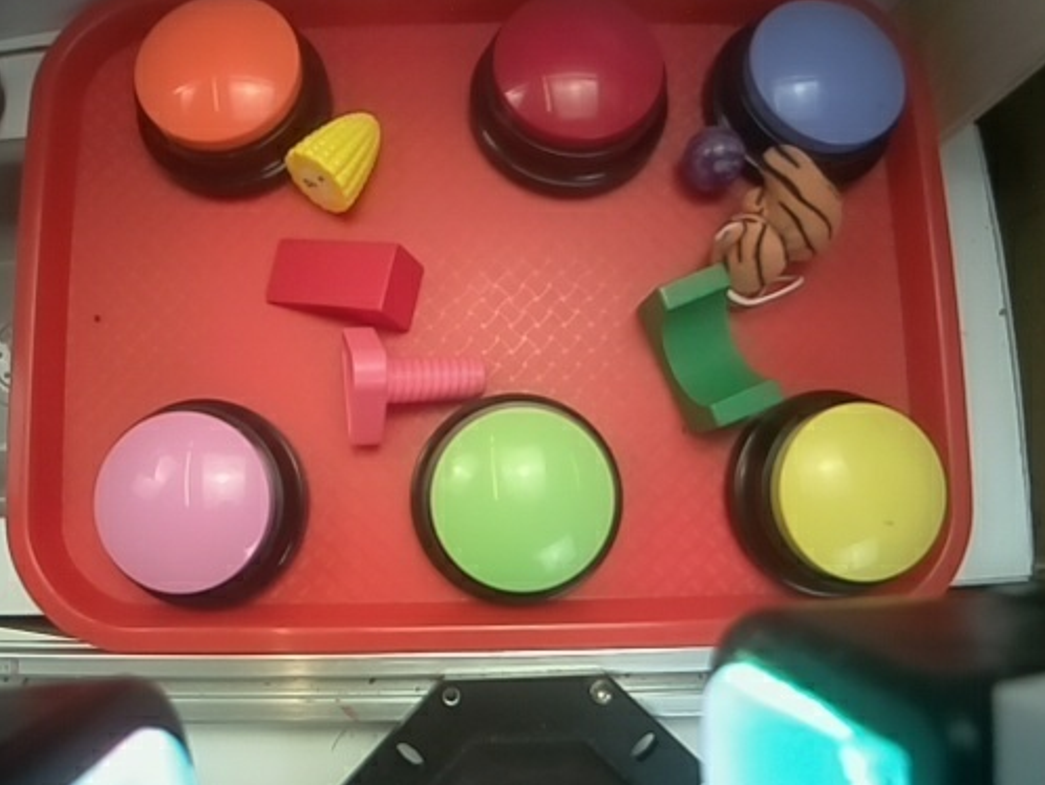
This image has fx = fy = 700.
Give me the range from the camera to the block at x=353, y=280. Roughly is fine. 29 centimeters.
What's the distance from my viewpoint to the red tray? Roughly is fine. 31 centimeters.
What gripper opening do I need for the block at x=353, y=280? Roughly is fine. 3 centimeters.
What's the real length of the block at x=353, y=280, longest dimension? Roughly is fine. 7 centimeters.
